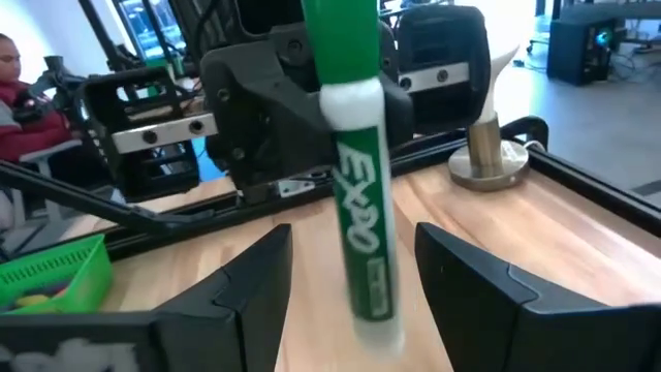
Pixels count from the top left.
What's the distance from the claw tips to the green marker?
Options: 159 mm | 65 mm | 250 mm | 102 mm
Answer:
65 mm
